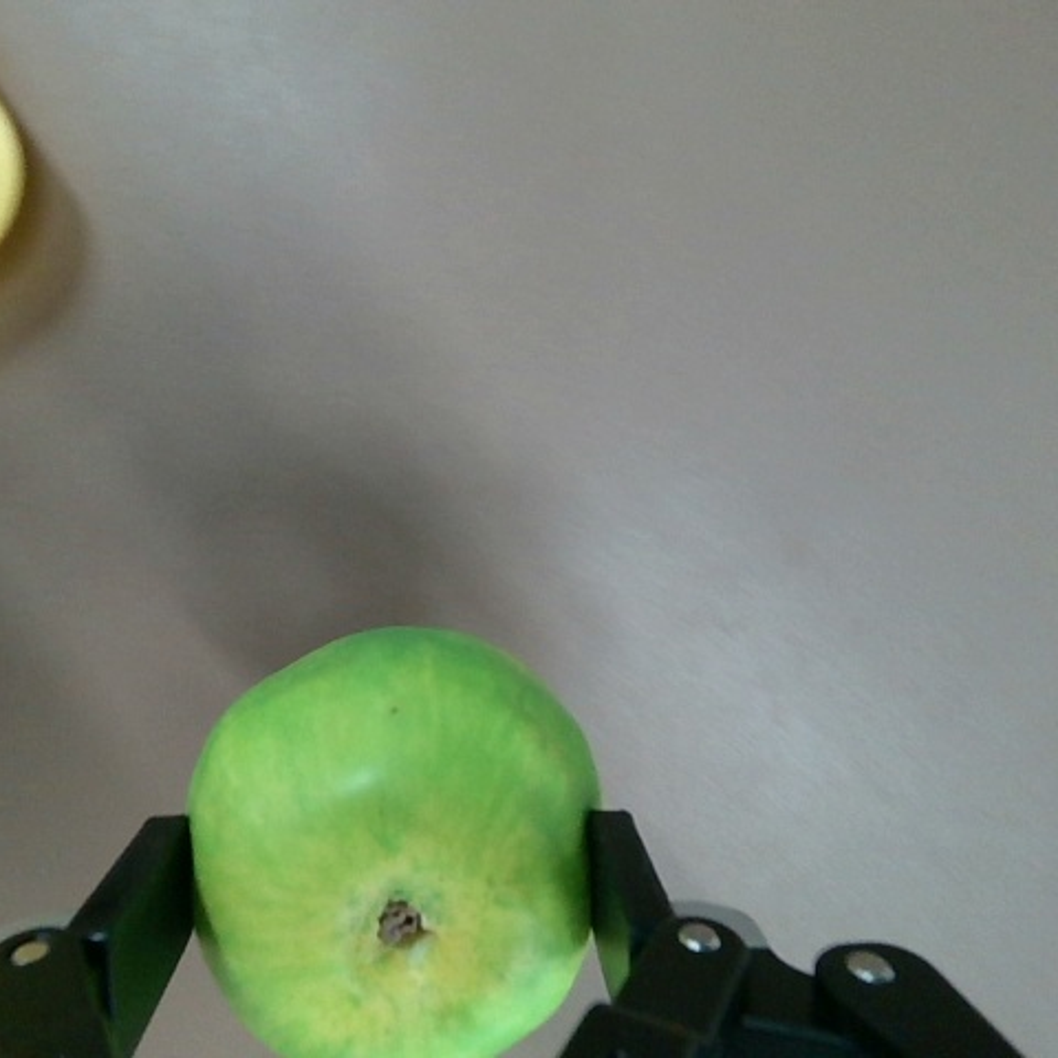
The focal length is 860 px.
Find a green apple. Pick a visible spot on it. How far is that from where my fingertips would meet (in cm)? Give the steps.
Where the fingertips would meet: at (389, 843), depth ≈ 16.4 cm
Green apple: at (389, 803), depth ≈ 13.4 cm
Forward = object depth - fingertip depth = 13.4 - 16.4 = -3.0 cm
Right of the fingertips ≈ 0.2 cm
Down from the fingertips ≈ -1.7 cm
Distance = √(forward² + right² + down²) = √((-3.0)² + 0.2² + (-1.7)²) = 3.5 cm
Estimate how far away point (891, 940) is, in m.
0.278
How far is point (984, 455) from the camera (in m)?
0.275
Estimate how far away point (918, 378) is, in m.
0.276
